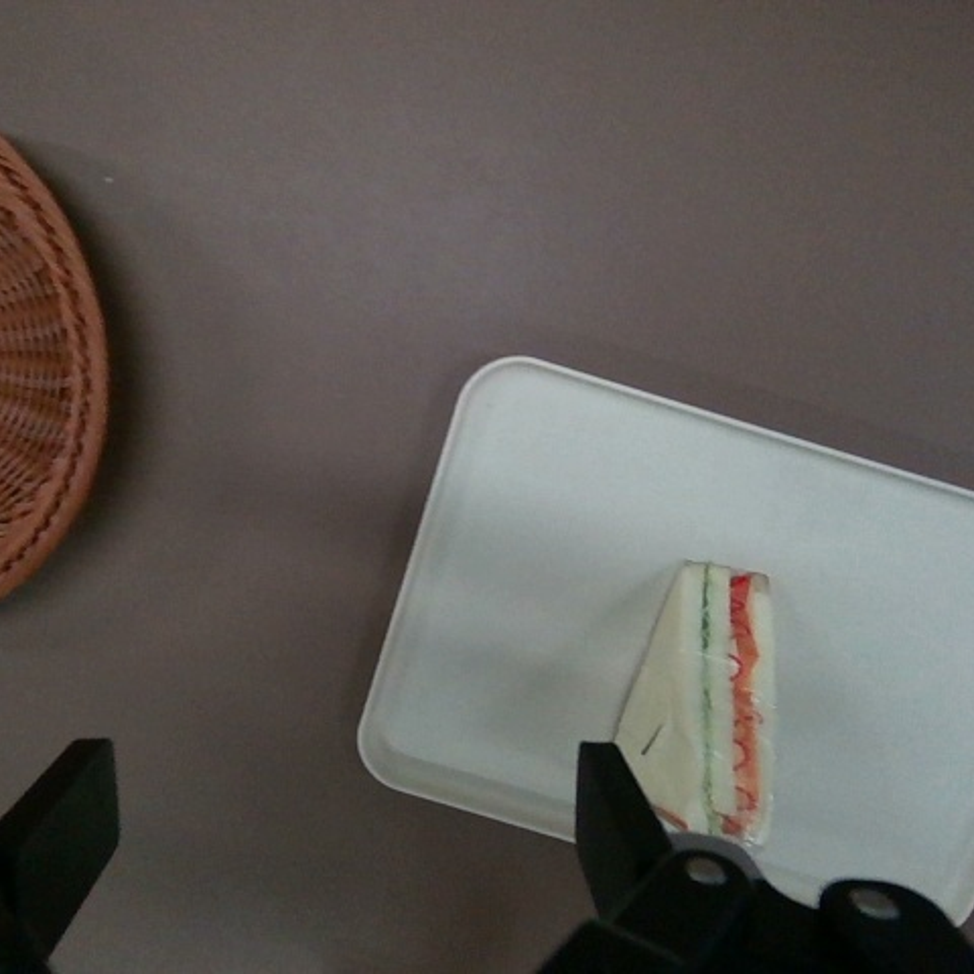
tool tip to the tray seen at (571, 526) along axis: 287 millimetres.
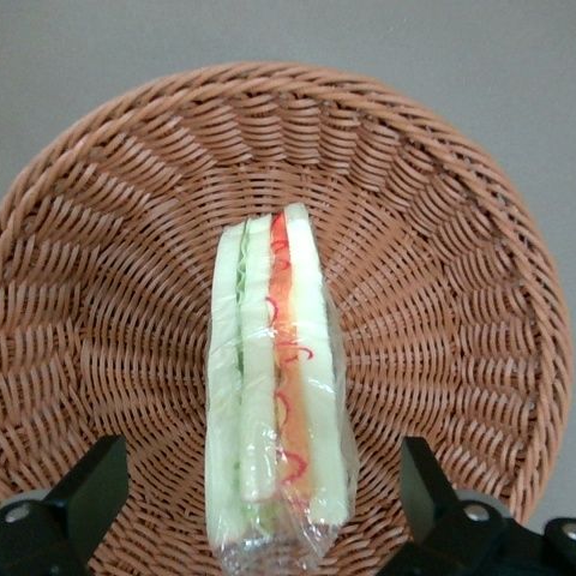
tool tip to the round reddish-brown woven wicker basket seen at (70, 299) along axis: 101 millimetres.
